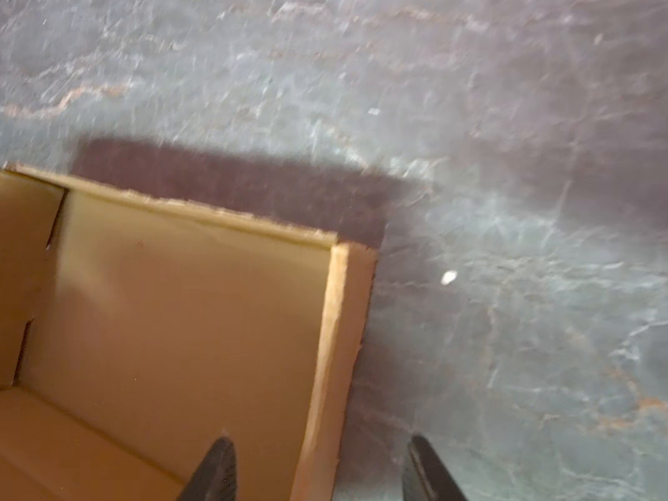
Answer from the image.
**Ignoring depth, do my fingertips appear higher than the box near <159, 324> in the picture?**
No.

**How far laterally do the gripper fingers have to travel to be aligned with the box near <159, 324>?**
Measured left/right from the fingertips, the box near <159, 324> sits 10.3cm to the left.

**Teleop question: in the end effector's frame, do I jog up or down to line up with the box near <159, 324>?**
In the gripper's frame, the vertical direction toward the box near <159, 324> is down.

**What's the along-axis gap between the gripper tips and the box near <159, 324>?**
Along where the gripper points, the separation between its tips and the box near <159, 324> is 17.0cm.

